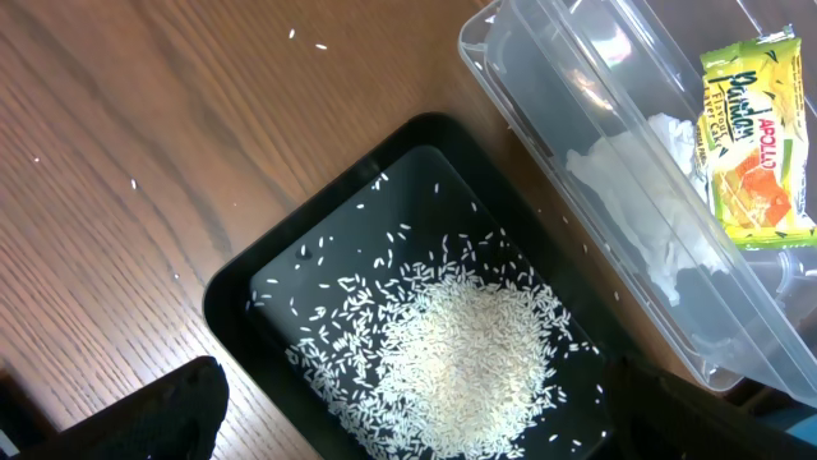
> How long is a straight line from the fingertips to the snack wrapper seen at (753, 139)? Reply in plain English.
Around 0.284 metres, I'd say.
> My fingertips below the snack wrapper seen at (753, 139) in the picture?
Yes.
